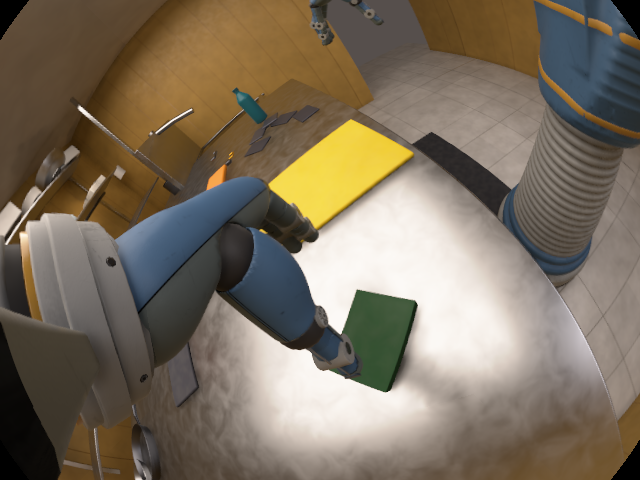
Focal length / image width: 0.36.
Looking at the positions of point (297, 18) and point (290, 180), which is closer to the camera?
point (290, 180)

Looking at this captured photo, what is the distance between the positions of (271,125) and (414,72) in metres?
2.59

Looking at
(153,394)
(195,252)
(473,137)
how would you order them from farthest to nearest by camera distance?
(473,137) > (153,394) > (195,252)

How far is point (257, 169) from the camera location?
2.892 ft

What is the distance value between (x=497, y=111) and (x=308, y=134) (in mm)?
1853

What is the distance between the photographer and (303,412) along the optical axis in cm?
31.8

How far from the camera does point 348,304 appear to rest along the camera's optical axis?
0.39m

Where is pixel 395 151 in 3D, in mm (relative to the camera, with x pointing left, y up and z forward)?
(-178, 209, 489)

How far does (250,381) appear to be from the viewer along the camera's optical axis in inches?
15.97

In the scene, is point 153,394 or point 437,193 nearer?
point 437,193

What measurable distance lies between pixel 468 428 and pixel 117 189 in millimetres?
3386

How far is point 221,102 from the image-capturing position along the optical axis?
1.97 m

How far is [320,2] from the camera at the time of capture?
1.254 feet

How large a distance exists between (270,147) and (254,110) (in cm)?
48.2

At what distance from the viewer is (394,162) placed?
0.47 metres

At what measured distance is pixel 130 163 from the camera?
199.3cm

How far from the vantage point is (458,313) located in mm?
279

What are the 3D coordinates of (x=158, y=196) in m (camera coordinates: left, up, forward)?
(2.140, 0.576, 2.447)

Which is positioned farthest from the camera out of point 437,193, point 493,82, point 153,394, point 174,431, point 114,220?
point 114,220

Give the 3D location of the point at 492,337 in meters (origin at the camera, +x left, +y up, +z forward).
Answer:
(-0.241, -0.136, 0.232)

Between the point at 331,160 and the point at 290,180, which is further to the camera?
the point at 290,180

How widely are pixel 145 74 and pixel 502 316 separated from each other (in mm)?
2993

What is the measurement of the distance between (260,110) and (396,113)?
1522 millimetres
